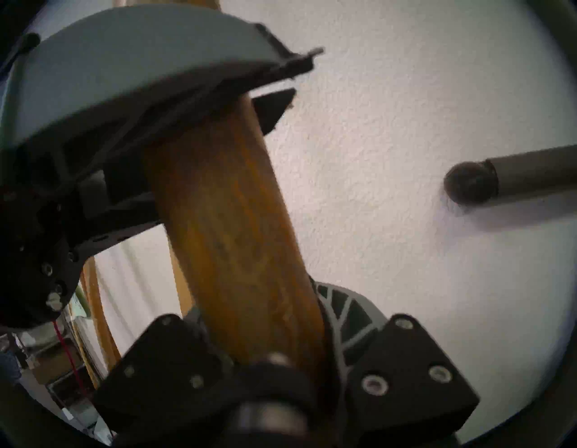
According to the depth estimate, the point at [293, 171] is 9.8 inches from the camera.
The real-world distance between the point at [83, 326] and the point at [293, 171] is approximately 43.0 inches.
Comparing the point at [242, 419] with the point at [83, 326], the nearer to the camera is the point at [242, 419].
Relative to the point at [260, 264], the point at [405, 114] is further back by 5.1 inches.
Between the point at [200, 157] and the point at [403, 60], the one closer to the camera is the point at [200, 157].
